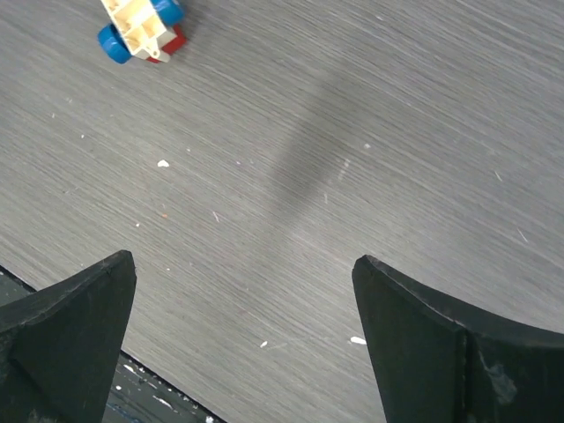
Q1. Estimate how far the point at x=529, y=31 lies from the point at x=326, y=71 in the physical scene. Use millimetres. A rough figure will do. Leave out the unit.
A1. 135

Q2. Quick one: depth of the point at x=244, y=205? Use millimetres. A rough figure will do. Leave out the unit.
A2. 323

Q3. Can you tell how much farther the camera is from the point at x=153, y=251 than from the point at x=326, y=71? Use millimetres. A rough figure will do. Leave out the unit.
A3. 52

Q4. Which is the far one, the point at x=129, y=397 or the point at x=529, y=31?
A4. point at x=129, y=397

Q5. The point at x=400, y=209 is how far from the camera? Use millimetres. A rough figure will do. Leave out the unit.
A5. 304

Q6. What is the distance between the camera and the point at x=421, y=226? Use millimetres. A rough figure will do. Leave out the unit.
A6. 304

